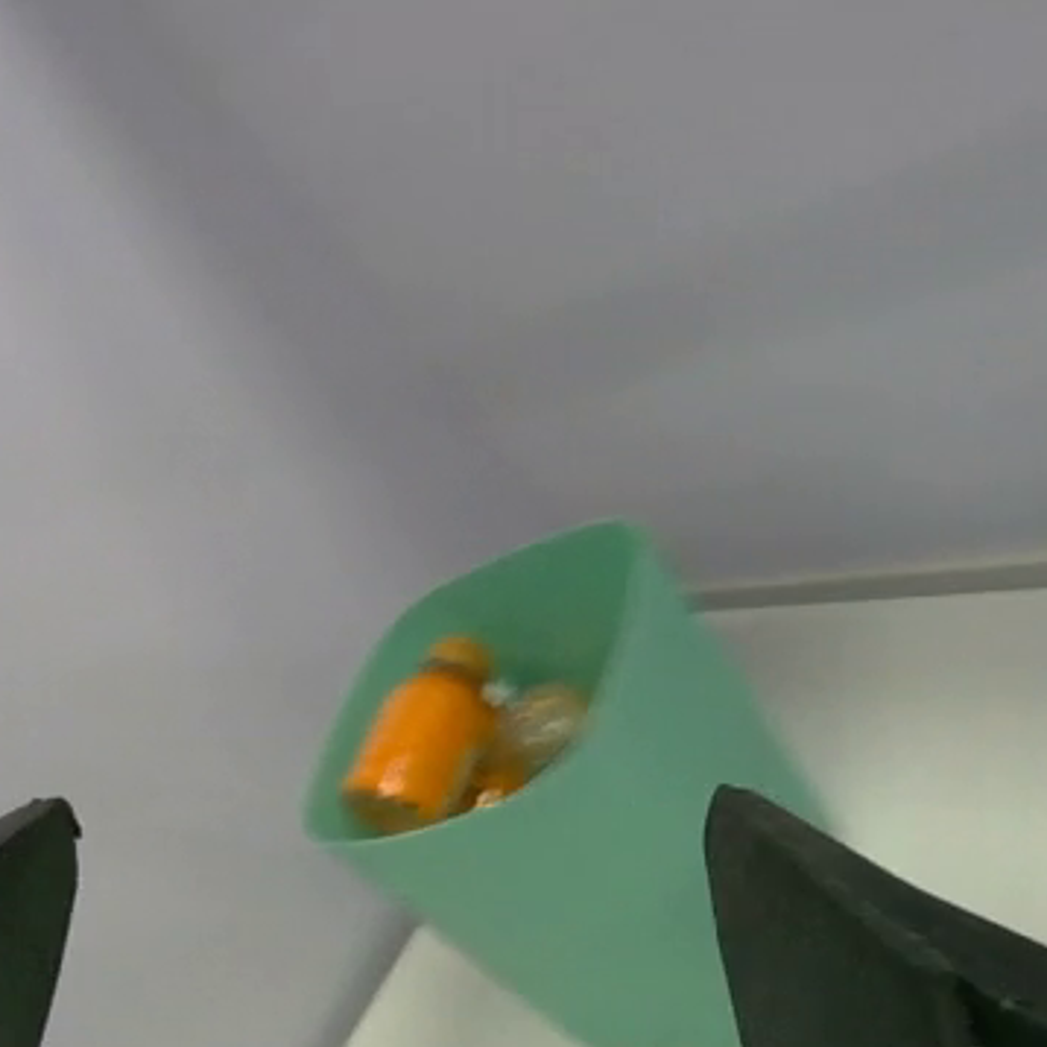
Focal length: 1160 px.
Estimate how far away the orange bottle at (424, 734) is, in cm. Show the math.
Physical span ≈ 6.4 cm
Edges: (381, 713), (478, 761)
Span in the image = sqrt((478 - 381)^2 + (761 - 713)^2) = 108 px
Depth = focal length * physical span / span in the image = 1160 * 6.4 / 108 = 68.7 cm
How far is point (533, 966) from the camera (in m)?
0.626
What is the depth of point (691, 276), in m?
0.757
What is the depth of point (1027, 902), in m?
0.606
